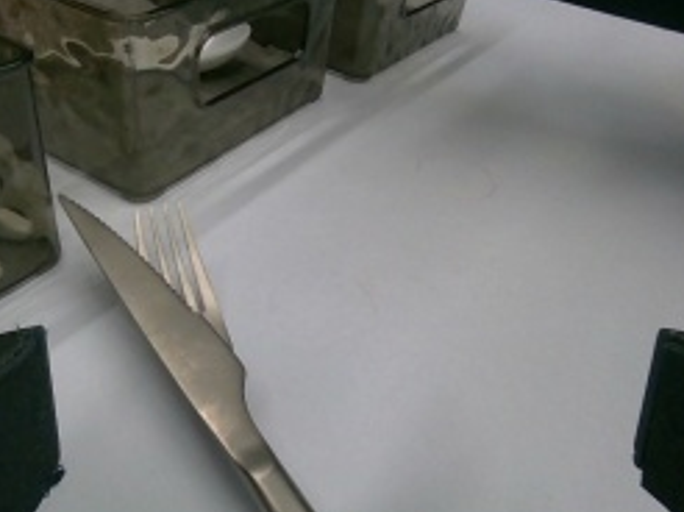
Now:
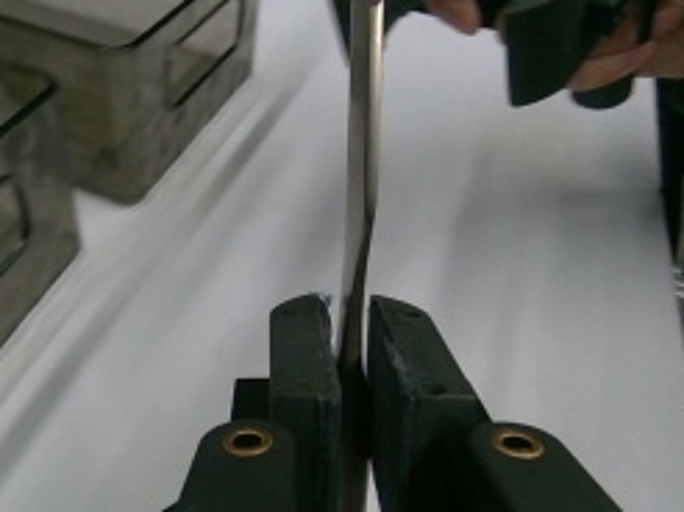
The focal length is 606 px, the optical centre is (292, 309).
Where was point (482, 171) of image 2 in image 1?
[650, 113]
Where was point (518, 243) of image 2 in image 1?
[676, 159]
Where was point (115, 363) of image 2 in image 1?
[340, 156]
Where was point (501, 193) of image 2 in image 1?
[666, 128]
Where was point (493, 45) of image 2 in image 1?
[674, 43]
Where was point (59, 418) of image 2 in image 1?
[299, 174]
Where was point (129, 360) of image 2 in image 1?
[350, 157]
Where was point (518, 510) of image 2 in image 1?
on the gripper
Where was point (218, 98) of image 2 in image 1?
[431, 33]
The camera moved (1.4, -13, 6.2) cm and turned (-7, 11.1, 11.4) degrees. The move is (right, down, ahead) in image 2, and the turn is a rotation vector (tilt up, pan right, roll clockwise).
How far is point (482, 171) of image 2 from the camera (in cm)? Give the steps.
Match in image 1: (650, 113)
Lens distortion: small
With the camera's turn undone = (650, 113) rotated by (7, -11.1, -11.4) degrees = (471, -6)
Shift in y = -6 − 171 = -177 px
Pixels from centre = -6 − 309 = -315 px
Depth = (focal length × move down − pixels from centre × move ahead) ÷ shift = (606 × (-13) − (-315) × 6.2) ÷ (-177) = (-7878 − (-1953)) ÷ (-177) = -5925 ÷ (-177) = 33.5 cm
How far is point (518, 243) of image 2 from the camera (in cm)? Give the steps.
Match in image 1: (676, 159)
Lens distortion: small
With the camera's turn undone = (676, 159) rotated by (7, -11.1, -11.4) degrees = (500, 36)
Shift in y = 36 − 243 = -207 px
Pixels from centre = 36 − 309 = -273 px
Depth = (focal length × move down − pixels from centre × move ahead) ÷ shift = (606 × (-13) − (-273) × 6.2) ÷ (-207) = (-7878 − (-1692.6)) ÷ (-207) = -6185.4 ÷ (-207) = 29.9 cm
